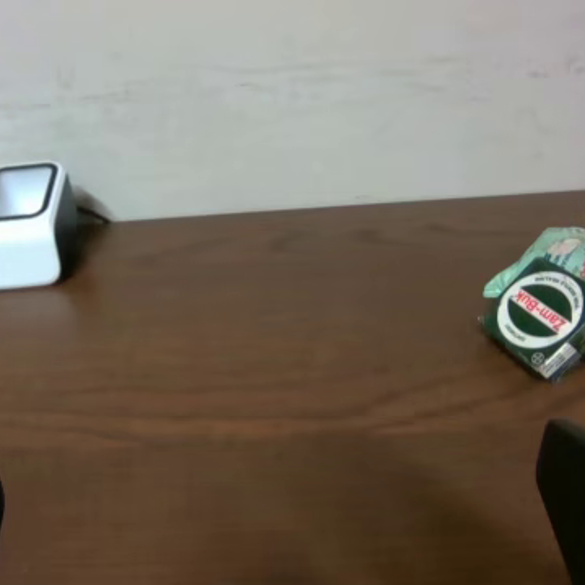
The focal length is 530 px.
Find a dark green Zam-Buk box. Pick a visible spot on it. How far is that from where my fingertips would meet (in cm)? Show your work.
Where the fingertips would meet: pixel (252, 484), depth ≈ 9.5 cm
Dark green Zam-Buk box: pixel (553, 316), depth ≈ 33.6 cm
Ahead = object depth - fingertip depth = 33.6 - 9.5 = 24.1 cm
Right of the fingertips ≈ 19.2 cm
Down from the fingertips ≈ -1.8 cm
Distance = √(ahead² + right² + down²) = √(24.1² + 19.2² + (-1.8)²) = 30.9 cm
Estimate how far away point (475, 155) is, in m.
0.572
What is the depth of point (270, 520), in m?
0.272
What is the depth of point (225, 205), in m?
0.612
